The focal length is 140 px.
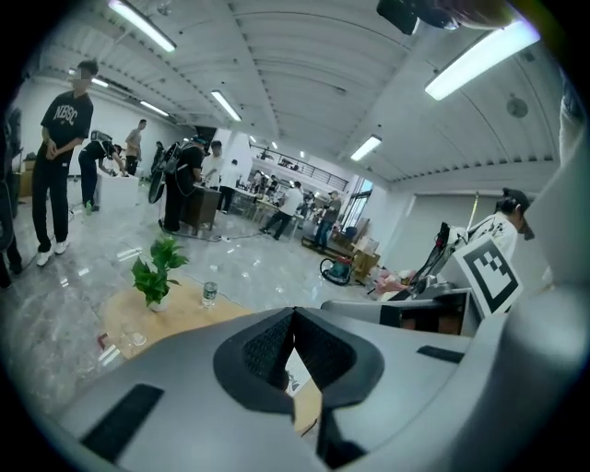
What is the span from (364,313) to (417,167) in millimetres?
3949

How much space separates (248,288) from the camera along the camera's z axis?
1.504 meters

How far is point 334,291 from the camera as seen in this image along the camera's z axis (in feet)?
7.142

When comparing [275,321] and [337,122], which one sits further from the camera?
[337,122]

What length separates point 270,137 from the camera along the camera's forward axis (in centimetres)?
362.0

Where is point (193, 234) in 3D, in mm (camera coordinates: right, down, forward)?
(-1638, -61, 1993)

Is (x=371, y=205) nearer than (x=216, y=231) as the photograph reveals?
No

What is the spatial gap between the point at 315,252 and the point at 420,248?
259.0 centimetres

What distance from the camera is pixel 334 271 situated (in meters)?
2.655

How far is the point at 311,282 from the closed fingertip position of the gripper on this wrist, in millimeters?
2197

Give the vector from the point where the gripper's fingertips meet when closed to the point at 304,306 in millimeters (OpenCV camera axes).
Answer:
(118, 765, 1472)

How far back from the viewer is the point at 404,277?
6.493ft

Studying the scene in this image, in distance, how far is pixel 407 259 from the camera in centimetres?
274.7

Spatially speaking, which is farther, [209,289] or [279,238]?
[279,238]

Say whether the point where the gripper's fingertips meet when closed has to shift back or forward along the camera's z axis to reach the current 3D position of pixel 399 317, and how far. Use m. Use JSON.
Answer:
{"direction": "back", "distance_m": 0.032}

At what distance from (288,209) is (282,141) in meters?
2.252

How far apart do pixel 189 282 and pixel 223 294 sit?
688mm

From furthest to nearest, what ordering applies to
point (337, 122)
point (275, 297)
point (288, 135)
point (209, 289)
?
point (288, 135) > point (337, 122) > point (275, 297) > point (209, 289)

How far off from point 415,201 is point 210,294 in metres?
4.464

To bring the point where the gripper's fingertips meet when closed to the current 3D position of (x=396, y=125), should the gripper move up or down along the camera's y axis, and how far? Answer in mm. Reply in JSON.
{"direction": "up", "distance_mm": 1901}

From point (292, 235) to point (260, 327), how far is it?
385.5cm

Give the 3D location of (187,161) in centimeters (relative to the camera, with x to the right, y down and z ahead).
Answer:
(-139.8, -100.8, 144.7)

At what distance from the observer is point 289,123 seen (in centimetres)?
287.2

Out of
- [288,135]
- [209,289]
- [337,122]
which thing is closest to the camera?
[209,289]

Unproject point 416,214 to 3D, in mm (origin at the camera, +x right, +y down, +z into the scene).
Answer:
(3060, -604, 2847)

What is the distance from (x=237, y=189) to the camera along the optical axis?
3691 millimetres

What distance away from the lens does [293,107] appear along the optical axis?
7.348 feet
